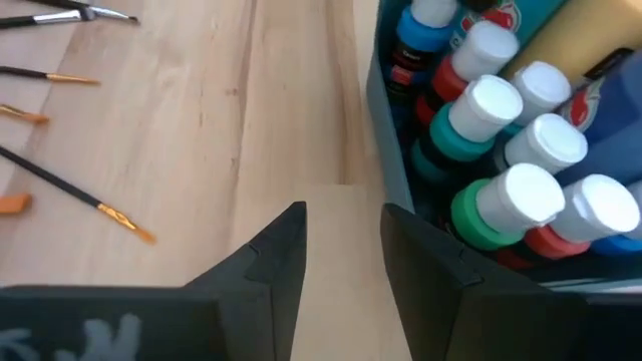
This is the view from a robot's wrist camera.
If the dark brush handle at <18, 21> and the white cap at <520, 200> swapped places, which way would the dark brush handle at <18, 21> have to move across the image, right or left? right
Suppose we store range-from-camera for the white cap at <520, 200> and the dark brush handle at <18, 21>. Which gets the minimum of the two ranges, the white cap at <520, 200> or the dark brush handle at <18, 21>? the white cap
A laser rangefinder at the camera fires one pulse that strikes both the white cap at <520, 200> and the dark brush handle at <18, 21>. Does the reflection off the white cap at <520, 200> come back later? no
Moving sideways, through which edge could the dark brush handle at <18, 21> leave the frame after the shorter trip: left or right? left
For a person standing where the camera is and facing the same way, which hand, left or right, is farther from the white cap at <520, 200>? left
